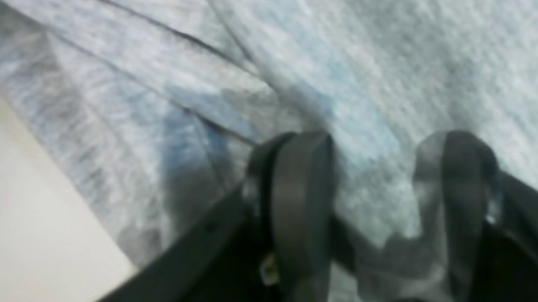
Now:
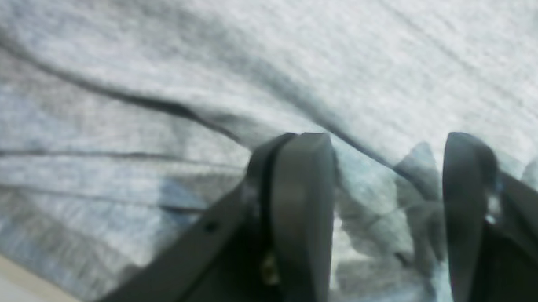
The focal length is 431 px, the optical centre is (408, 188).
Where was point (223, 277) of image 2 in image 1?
on the gripper
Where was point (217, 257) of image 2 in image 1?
on the gripper
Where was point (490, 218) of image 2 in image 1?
on the gripper
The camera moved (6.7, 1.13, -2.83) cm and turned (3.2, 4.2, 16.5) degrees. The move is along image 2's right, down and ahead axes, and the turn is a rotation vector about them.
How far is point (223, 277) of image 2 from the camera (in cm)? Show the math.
Match in image 1: it moves with the camera, so can't triangulate
Depth by eye ≈ 7.5 cm
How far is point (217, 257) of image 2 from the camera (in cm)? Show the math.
Match in image 1: it moves with the camera, so can't triangulate
Depth by eye ≈ 7.4 cm
